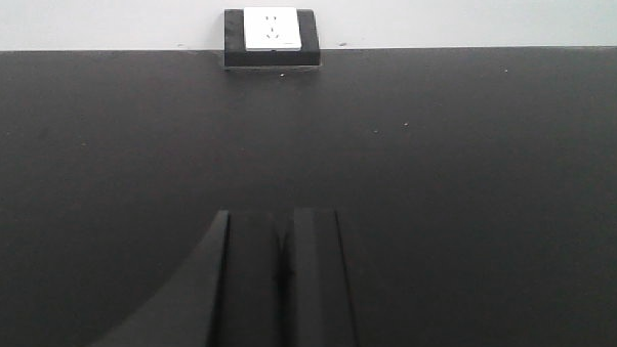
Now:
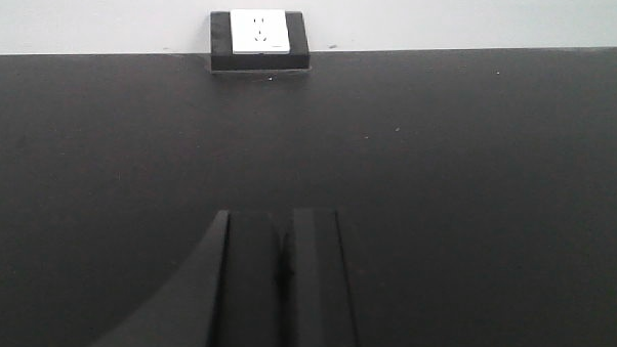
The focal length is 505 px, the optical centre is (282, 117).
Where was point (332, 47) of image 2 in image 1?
[342, 45]
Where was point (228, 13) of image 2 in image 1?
[241, 11]
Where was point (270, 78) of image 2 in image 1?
[281, 74]
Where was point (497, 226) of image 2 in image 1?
[501, 216]
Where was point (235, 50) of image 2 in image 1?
[248, 47]
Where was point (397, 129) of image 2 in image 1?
[405, 124]
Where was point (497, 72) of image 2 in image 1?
[504, 69]
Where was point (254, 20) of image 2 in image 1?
[267, 18]
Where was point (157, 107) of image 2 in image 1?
[172, 102]
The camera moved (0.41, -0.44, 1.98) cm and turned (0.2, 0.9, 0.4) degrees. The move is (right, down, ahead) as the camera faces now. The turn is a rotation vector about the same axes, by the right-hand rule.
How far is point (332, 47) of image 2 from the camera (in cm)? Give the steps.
In image 1: (342, 45)
Lens distortion: small
With the camera's turn undone = (342, 45) rotated by (-0.2, -0.9, -0.4) degrees = (333, 47)
Disparity in x = 333 − 332 = 1 px, too small to triangulate
Depth ≈ 86.1 cm
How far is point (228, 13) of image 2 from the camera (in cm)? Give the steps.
In image 1: (241, 11)
Lens distortion: small
With the camera's turn undone = (241, 11) rotated by (-0.2, -0.9, -0.4) degrees = (232, 13)
Disparity in x = 232 − 228 = 4 px, too small to triangulate
Depth ≈ 79.0 cm
